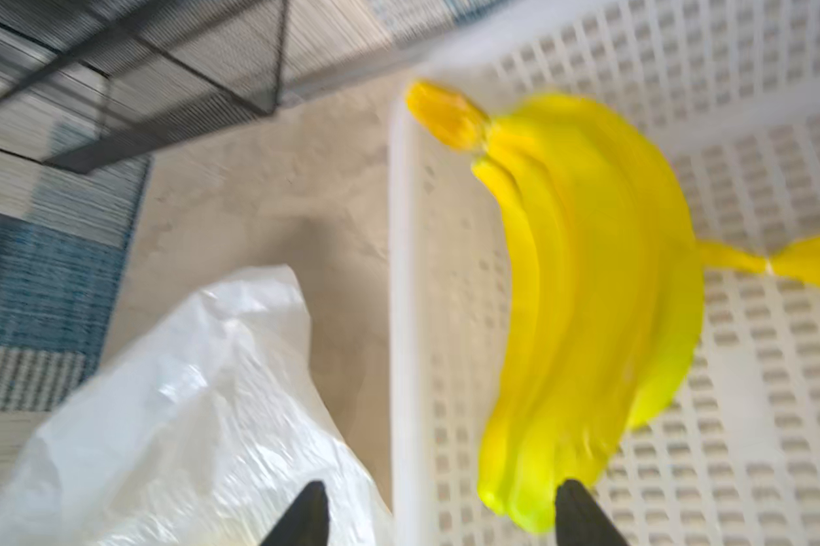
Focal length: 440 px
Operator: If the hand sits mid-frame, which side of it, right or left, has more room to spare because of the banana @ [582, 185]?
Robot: left
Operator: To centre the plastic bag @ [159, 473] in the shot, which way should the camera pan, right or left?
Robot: left
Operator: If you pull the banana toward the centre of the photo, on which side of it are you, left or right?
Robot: left
